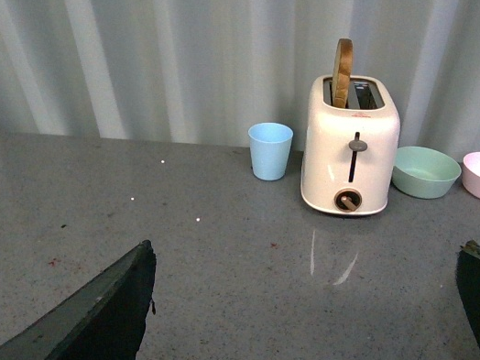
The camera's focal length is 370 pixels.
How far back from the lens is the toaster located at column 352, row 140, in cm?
Around 47.9 centimeters.

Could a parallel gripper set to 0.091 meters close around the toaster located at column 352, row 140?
nope

